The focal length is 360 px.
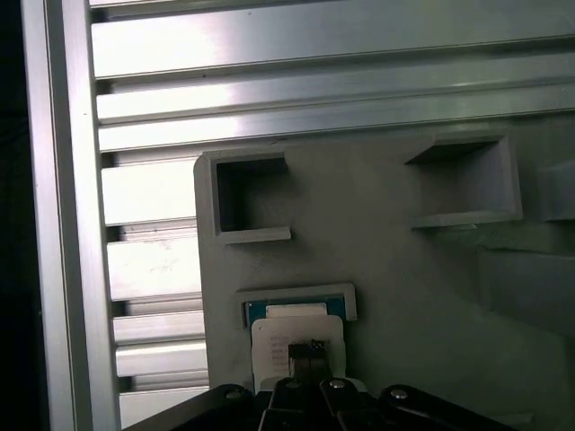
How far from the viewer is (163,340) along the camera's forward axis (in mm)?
187

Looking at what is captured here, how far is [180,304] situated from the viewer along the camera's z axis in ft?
0.616

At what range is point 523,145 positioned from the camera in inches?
7.19

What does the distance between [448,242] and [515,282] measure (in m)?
0.035

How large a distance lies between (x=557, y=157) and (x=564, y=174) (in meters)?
0.021

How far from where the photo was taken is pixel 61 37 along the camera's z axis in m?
0.192

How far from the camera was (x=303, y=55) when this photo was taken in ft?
0.625

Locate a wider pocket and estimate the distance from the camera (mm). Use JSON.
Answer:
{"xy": [467, 175], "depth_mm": 169}

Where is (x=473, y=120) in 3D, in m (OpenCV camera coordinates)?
(0.101, -0.053, 0.189)

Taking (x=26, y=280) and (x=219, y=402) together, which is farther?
(x=26, y=280)

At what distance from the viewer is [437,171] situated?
0.181m

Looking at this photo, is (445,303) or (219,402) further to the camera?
(445,303)

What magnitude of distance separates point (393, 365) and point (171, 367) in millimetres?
115

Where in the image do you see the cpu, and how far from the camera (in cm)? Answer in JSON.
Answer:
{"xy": [270, 335], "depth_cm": 16.2}

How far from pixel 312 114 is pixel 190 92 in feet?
0.219

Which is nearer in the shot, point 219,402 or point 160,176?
point 219,402

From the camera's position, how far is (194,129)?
0.624 ft

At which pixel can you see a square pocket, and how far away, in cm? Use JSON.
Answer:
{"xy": [244, 192], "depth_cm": 18.3}

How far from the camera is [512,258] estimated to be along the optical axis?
0.510ft

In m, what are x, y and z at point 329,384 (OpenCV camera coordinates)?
(0.014, 0.053, 0.114)
